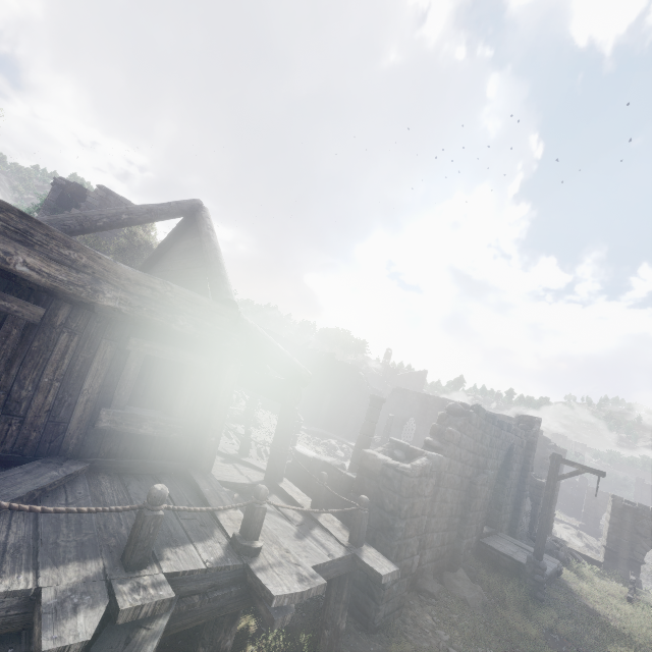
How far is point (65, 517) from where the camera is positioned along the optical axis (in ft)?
11.6

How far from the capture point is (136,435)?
5.22 metres

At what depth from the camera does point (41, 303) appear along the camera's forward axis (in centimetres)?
437

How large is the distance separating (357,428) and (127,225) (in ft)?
90.5

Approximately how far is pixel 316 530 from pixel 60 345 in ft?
16.6

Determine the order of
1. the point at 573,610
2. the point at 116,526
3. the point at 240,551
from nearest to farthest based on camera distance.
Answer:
the point at 116,526, the point at 240,551, the point at 573,610

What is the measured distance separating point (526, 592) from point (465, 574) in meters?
1.88

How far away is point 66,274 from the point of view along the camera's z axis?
14.6 feet

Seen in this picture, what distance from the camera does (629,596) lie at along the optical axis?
48.6 ft

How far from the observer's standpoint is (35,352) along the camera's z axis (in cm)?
435

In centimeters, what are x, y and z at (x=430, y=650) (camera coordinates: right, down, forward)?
(210, 652, 655)

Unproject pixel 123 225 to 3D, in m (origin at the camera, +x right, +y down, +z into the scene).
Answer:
(-4.68, -2.32, 7.55)

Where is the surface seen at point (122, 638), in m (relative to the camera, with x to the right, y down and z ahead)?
(-1.78, 2.73, 2.85)

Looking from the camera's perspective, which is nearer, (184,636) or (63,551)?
(63,551)

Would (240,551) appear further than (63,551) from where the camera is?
Yes

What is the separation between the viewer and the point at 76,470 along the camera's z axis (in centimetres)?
428

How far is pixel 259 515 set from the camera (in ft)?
14.3

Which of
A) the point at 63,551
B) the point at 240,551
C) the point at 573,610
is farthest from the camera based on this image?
the point at 573,610

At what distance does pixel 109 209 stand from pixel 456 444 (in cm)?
1104

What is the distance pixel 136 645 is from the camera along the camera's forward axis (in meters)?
2.83

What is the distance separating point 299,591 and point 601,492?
63.4m

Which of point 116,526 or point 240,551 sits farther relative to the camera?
point 240,551

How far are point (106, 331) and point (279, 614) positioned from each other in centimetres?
438
